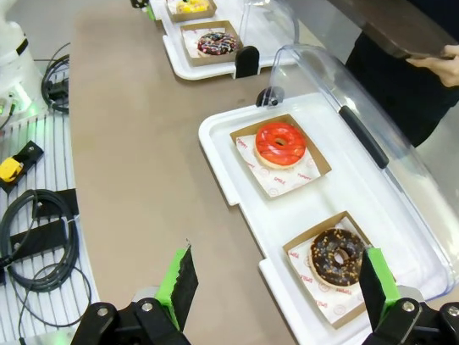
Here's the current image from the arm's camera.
Question: Can I get the width of the red glazed donut at column 281, row 146? Use cm.
Answer: 8.7

Question: How far into the scene is the red glazed donut at column 281, row 146, counting from the camera? Use cm.
Answer: 52.9

Question: What's the distance between the chocolate donut at column 340, row 243 and the cardboard box at column 345, row 218? Use cm.
Answer: 4.8

Question: the depth at the chocolate donut at column 340, row 243? Use cm.
Answer: 44.7

